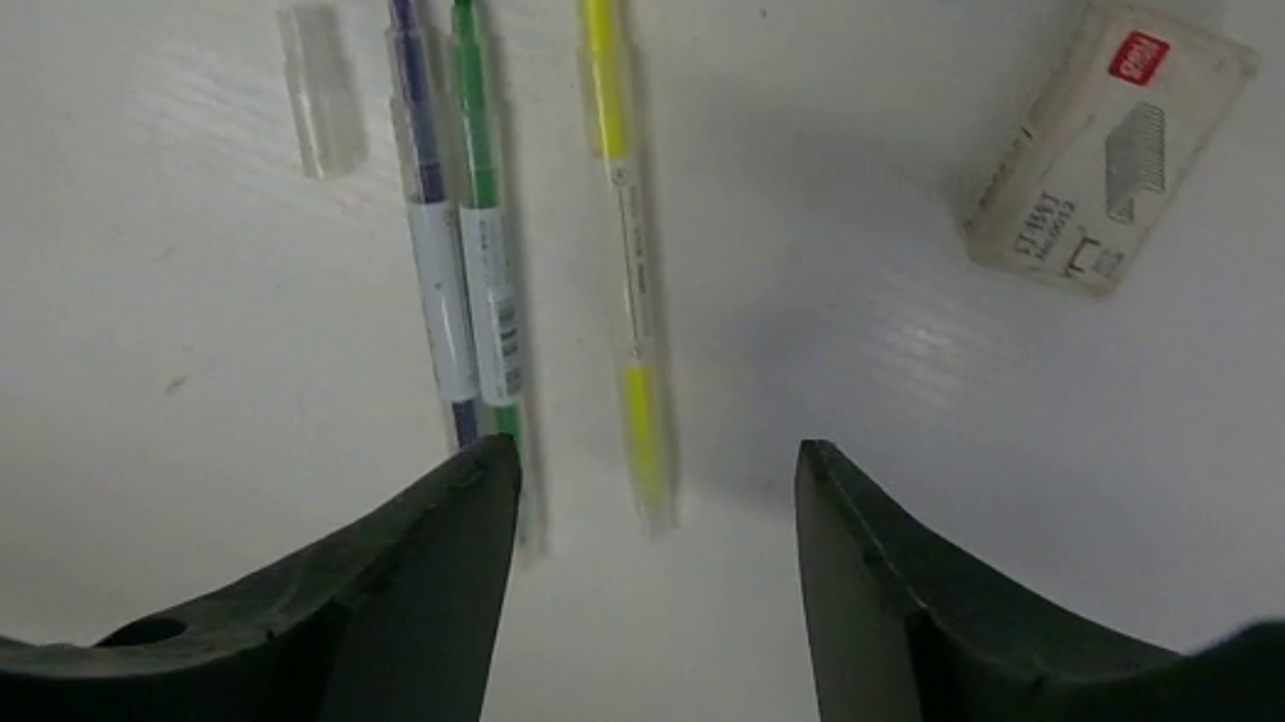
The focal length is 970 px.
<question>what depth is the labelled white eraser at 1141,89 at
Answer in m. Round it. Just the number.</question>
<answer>0.17</answer>
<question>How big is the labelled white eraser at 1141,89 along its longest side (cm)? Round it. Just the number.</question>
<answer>5</answer>
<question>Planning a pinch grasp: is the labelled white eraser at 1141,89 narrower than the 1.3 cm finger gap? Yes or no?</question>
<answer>no</answer>
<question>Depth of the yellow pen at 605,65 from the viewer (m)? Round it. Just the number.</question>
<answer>0.19</answer>
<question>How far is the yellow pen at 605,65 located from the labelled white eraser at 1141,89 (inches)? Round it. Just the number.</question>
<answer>4</answer>
